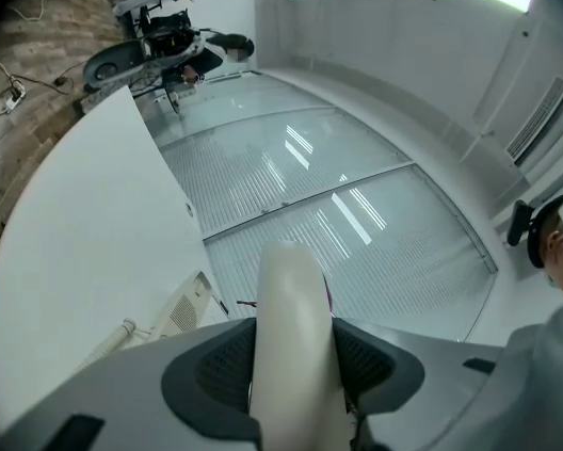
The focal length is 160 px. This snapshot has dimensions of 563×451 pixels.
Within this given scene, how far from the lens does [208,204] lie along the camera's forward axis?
0.830 m

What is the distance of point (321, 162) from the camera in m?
1.018

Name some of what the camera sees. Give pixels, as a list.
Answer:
- cream telephone handset [112,341]

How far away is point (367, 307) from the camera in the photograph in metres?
0.560

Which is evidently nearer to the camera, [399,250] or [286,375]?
[286,375]

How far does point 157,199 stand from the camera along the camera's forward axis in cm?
39.5

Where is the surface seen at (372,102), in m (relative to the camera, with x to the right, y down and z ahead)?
(1.270, -1.813, 1.845)

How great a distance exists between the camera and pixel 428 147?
4.124 ft

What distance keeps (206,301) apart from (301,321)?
0.274m

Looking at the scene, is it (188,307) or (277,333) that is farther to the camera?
(188,307)

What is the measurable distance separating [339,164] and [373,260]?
67.2 cm

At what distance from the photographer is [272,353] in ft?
0.241

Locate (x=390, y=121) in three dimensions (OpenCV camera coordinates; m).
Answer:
(1.265, -1.280, 1.517)

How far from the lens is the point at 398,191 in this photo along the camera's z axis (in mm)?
905

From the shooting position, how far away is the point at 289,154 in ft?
3.485

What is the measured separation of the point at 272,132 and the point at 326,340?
55.69 inches

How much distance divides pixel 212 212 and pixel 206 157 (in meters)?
0.527

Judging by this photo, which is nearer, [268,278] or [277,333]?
[277,333]
